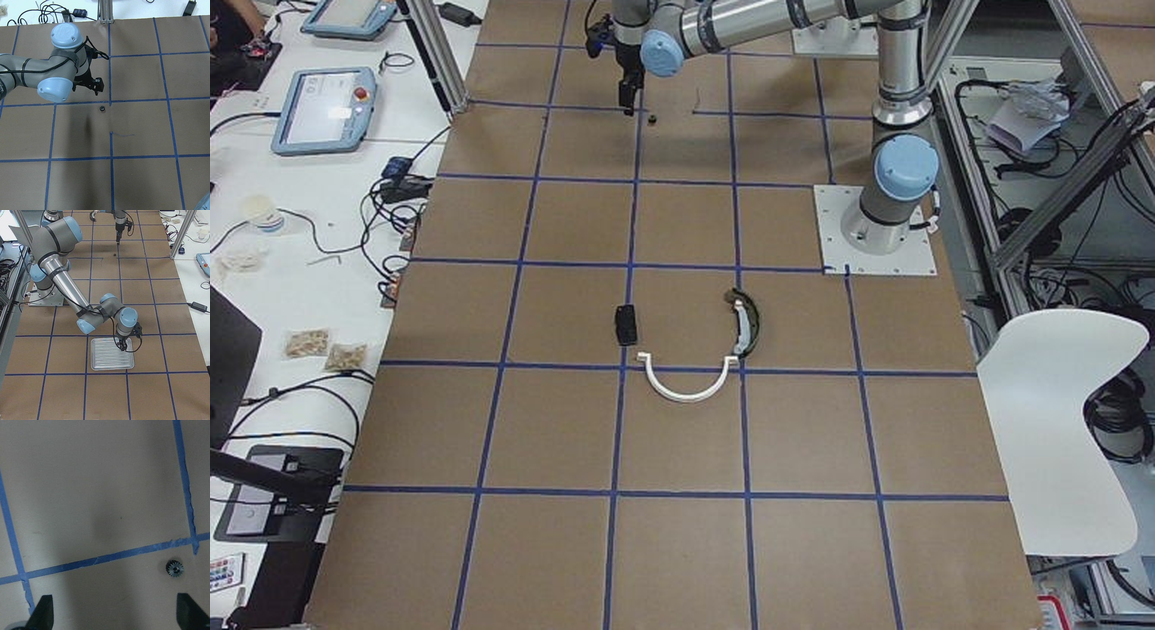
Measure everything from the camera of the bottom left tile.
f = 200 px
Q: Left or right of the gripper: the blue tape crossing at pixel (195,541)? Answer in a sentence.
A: From the hand's current position, the blue tape crossing at pixel (195,541) is to the right.
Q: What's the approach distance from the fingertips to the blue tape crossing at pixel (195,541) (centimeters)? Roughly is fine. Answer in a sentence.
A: The fingertips would come level with the blue tape crossing at pixel (195,541) after a forward move of 12 cm.
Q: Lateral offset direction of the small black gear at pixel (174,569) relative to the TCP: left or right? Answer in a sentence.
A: In this image, the small black gear at pixel (174,569) sits on the gripper's right.
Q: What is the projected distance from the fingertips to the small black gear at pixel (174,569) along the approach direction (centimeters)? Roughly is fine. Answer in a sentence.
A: In the gripper's forward direction, the gap from the tips to the small black gear at pixel (174,569) measures 12 cm.
